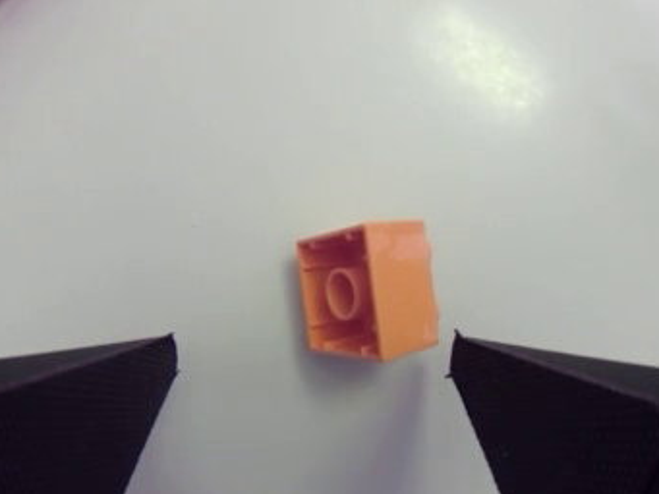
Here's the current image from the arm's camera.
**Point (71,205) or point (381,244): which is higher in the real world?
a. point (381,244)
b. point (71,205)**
a

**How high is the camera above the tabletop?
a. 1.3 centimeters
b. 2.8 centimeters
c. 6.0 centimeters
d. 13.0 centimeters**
d

